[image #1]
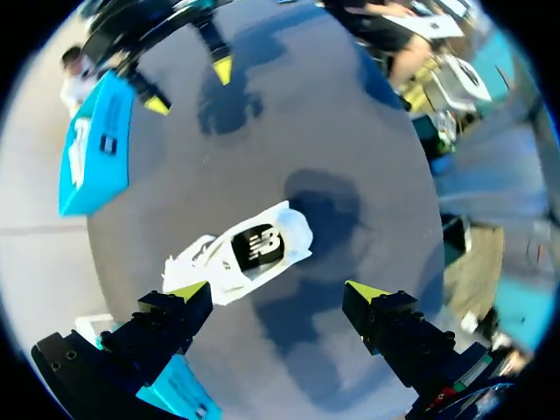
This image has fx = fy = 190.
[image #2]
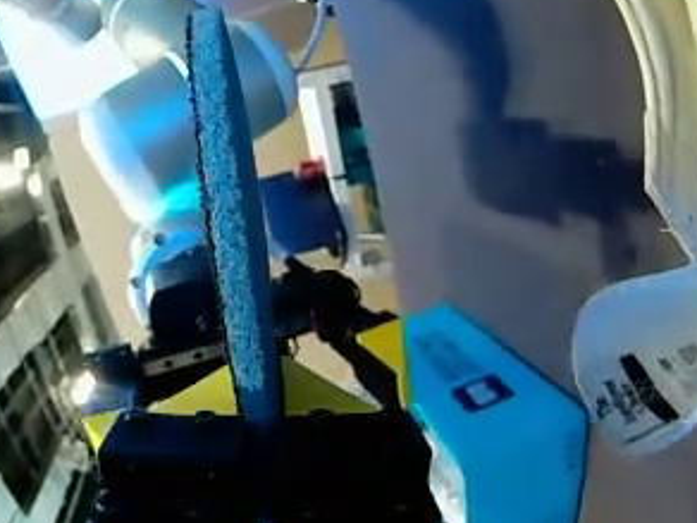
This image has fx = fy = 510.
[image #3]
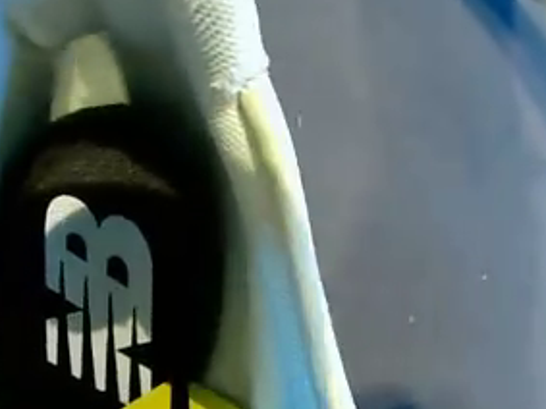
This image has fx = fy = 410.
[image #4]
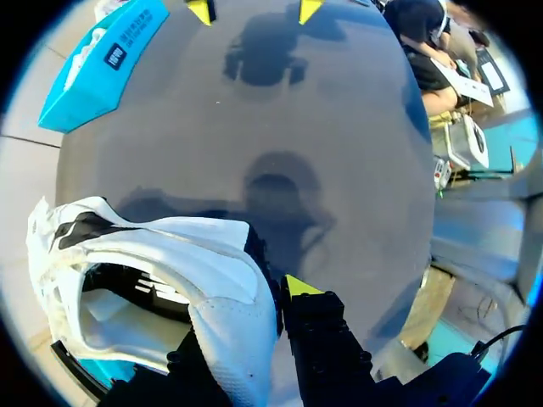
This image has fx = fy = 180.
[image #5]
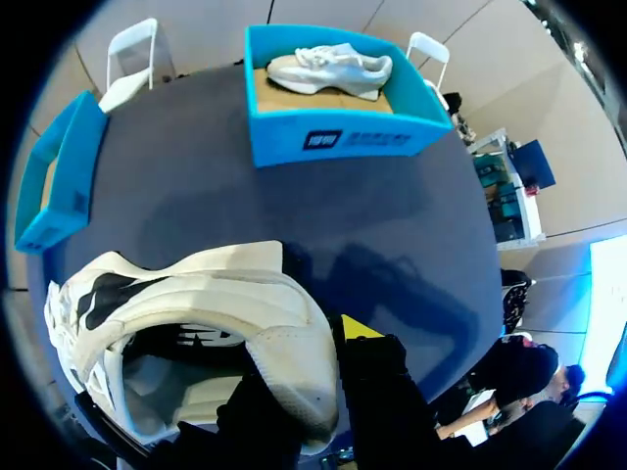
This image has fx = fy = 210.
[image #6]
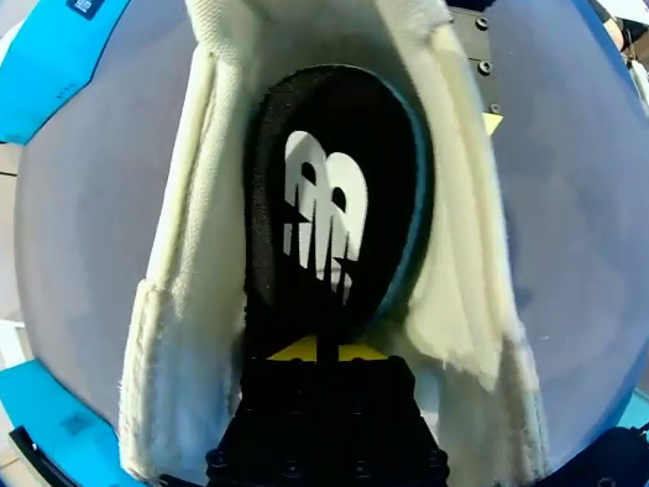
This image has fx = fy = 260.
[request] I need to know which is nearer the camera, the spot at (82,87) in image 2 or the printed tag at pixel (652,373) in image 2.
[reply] Comparing the spot at (82,87) in image 2 with the printed tag at pixel (652,373) in image 2, the nearer to the camera is the printed tag at pixel (652,373) in image 2.
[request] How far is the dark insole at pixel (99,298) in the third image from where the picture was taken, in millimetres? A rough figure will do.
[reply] The scene depth at the dark insole at pixel (99,298) in the third image is 93 mm.
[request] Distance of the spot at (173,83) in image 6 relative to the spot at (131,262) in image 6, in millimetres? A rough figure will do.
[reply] The spot at (173,83) in image 6 lies at a distance from the spot at (131,262) in image 6 of about 136 mm.
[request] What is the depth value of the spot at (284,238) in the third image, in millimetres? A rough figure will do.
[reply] The z-distance from the camera to the spot at (284,238) in the third image is 64 mm.
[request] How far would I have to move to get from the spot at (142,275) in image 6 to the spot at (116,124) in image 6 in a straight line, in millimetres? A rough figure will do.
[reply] Going straight from the spot at (142,275) in image 6 to the spot at (116,124) in image 6 covers 133 mm.
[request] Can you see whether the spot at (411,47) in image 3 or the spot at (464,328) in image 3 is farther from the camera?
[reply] Of the two, the spot at (411,47) in image 3 and the spot at (464,328) in image 3, the farther is the spot at (411,47) in image 3.
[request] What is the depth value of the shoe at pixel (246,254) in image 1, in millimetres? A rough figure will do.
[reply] The distance from the camera to the shoe at pixel (246,254) in image 1 is 265 mm.
